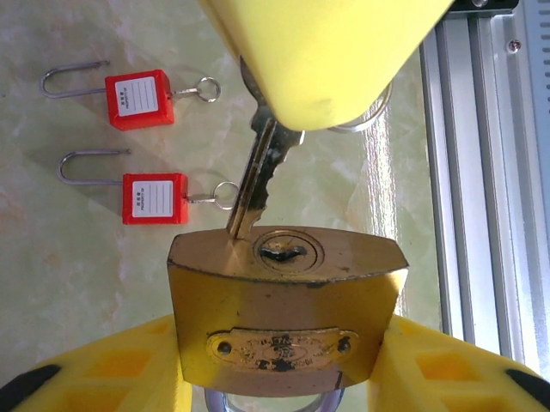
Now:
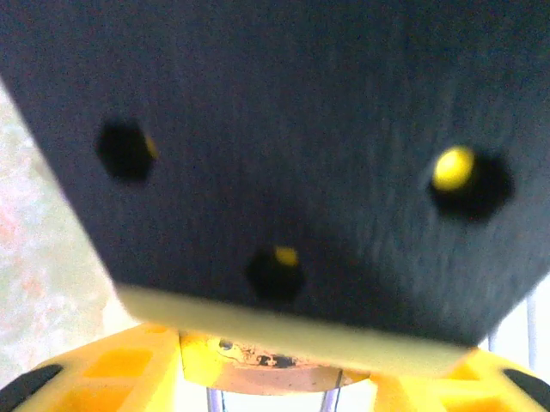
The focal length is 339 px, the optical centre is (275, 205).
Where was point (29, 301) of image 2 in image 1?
[53, 272]
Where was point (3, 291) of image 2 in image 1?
[28, 267]
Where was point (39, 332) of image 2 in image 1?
[68, 295]
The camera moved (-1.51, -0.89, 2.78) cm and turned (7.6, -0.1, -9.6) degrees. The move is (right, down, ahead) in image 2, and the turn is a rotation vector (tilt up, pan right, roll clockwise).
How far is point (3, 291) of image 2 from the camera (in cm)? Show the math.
Same point in image 1: (28, 267)
Lens distortion: small
Without the rotation = (28, 267) rotated by (-7.6, 0.1, 9.6) degrees = (12, 271)
Parallax in y = 271 - 291 = -20 px
Pixels from centre = 271 - 205 = 66 px
Depth = (focal length * move down - pixels from centre * move ahead) / parallax = (339 * (-0.89) - 66 * 2.78) / (-20) = (-301.71 - 183.48) / (-20) = -485.19 / (-20) = 24.3 cm
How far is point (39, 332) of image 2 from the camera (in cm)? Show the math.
Same point in image 1: (68, 295)
Lens distortion: small
Without the rotation = (68, 295) rotated by (-7.6, 0.1, 9.6) degrees = (44, 307)
Parallax in y = 307 - 332 = -25 px
Pixels from centre = 307 - 205 = 102 px
Depth = (focal length * move down - pixels from centre * move ahead) / parallax = (339 * (-0.89) - 102 * 2.78) / (-25) = (-301.71 - 283.56) / (-25) = -585.27 / (-25) = 23.4 cm
